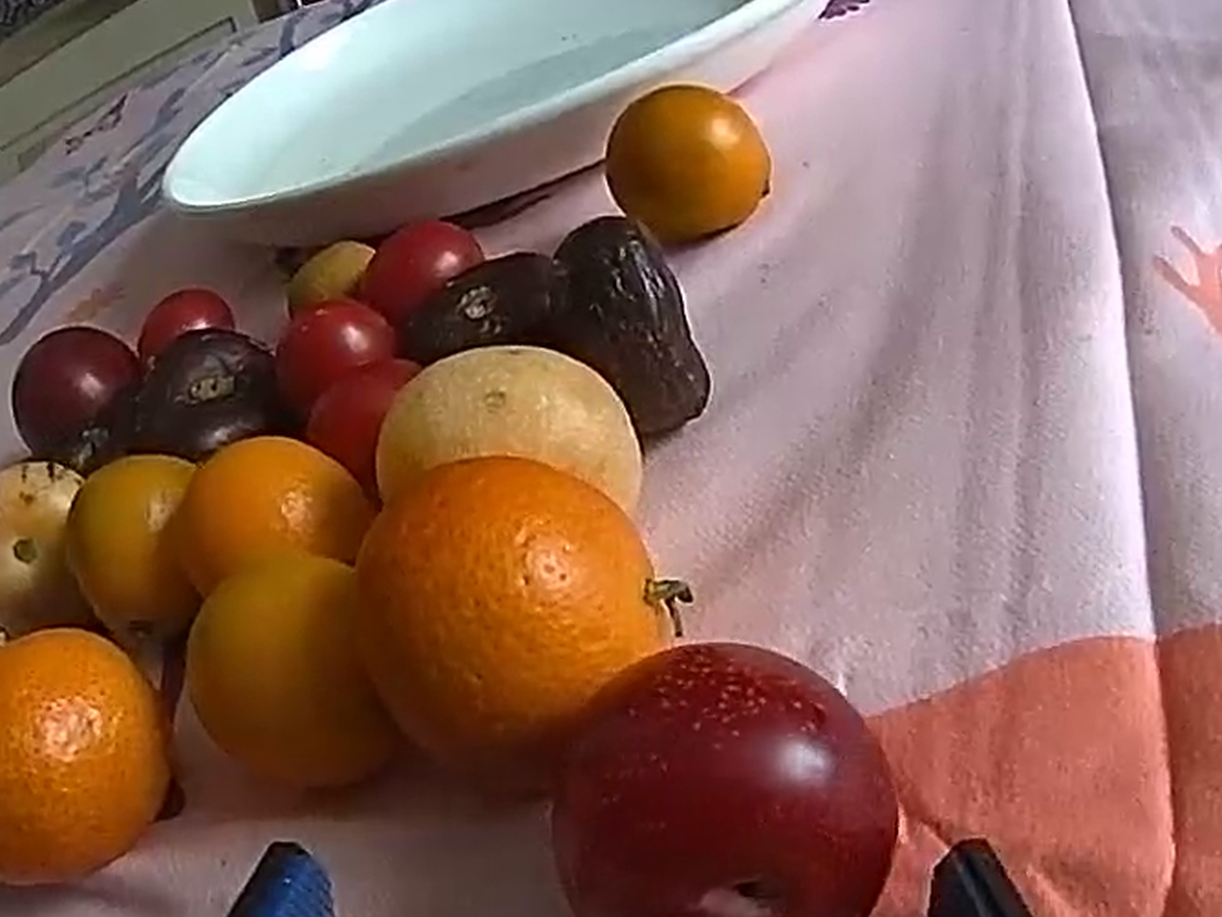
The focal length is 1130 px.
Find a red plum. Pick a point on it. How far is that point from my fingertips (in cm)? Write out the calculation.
Where the fingertips would meet: at (644, 886), depth: about 12.9 cm
Red plum: at (725, 815), depth: about 11.1 cm
Ahead = object depth - fingertip depth = 11.1 - 12.9 = -1.8 cm
Right of the fingertips: about 0.8 cm
Down from the fingertips: about -1.3 cm
Total distance = sqrt(ahead^2 + right^2 + down^2) = sqrt((-1.8)^2 + 0.8^2 + (-1.3)^2) = 2.4 cm
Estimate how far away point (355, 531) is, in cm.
19.5
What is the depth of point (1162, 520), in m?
0.151
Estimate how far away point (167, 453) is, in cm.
24.0
